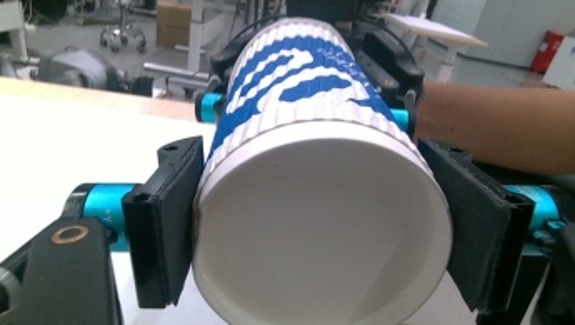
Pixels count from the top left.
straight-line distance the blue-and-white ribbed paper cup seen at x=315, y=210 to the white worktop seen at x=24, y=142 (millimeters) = 397
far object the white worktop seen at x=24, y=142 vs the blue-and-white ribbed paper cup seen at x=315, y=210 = white worktop
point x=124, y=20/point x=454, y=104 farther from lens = point x=124, y=20
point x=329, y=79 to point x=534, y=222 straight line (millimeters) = 57
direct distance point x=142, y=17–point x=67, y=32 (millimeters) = 1270
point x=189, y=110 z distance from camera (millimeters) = 529
